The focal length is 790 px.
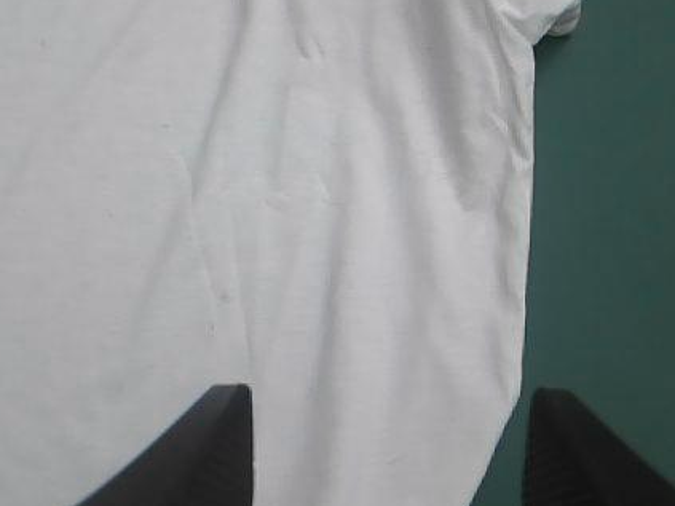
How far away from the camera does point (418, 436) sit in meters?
0.36

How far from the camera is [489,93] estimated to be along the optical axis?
15.50 inches

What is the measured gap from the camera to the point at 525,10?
0.39 m

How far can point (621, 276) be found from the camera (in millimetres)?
369

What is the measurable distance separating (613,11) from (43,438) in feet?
1.14

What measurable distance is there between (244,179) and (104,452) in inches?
5.58

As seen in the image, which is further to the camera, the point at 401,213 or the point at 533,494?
the point at 401,213

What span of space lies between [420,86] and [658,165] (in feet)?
0.41

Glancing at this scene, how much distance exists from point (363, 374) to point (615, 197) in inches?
5.87

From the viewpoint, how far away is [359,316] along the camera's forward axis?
0.37 meters

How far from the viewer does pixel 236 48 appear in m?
0.41

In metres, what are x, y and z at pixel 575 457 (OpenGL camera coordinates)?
(0.029, -0.025, -0.095)

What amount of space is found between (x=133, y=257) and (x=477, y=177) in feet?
0.56

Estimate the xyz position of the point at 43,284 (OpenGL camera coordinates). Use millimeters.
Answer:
(-139, -15, -387)

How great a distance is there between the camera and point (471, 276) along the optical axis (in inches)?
14.71

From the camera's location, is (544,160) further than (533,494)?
Yes

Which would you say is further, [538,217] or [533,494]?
[538,217]

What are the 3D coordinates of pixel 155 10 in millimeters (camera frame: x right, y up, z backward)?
(-95, 127, -416)

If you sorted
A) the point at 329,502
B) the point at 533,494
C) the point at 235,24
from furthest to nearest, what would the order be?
the point at 235,24
the point at 329,502
the point at 533,494

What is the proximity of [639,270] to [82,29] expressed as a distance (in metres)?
0.31

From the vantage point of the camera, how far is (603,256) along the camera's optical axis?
37.1 cm

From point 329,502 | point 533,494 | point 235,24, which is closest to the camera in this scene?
point 533,494

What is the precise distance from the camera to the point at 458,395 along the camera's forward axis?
1.188 feet
